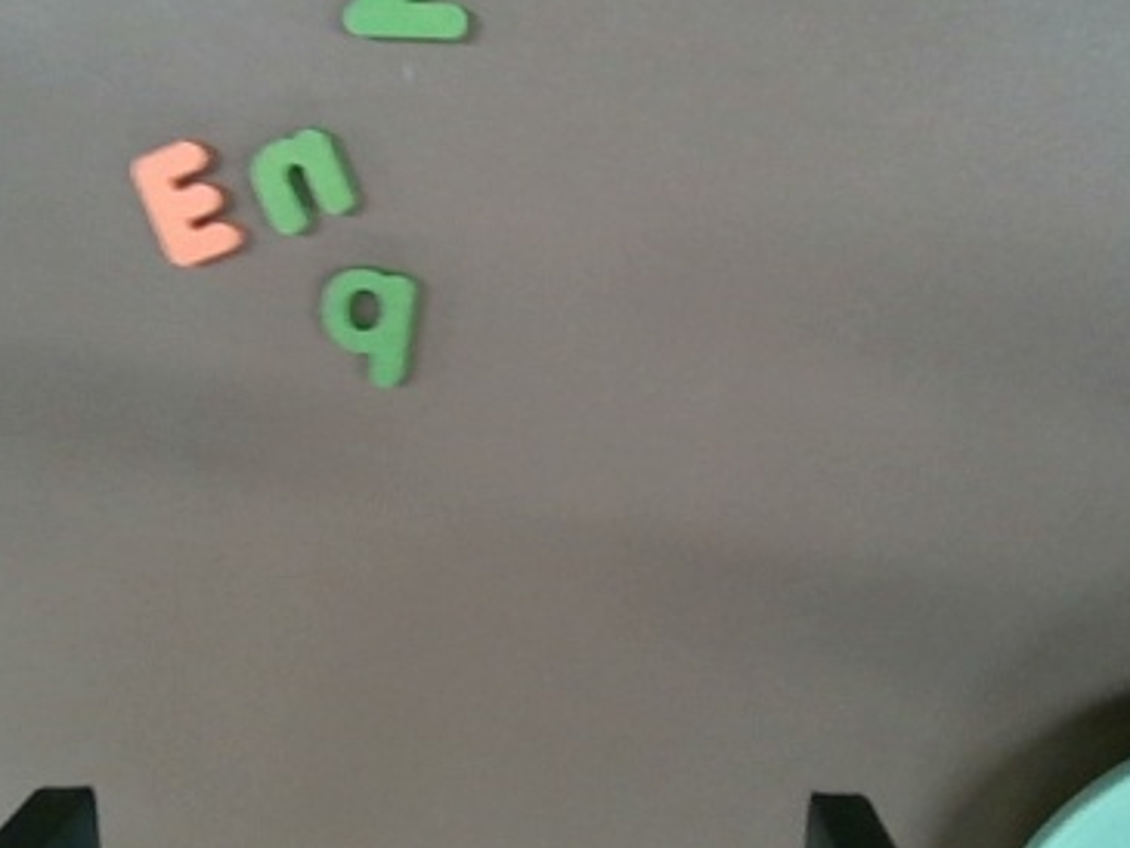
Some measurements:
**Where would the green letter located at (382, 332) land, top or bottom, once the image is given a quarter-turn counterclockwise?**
bottom

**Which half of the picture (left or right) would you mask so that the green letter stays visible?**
right

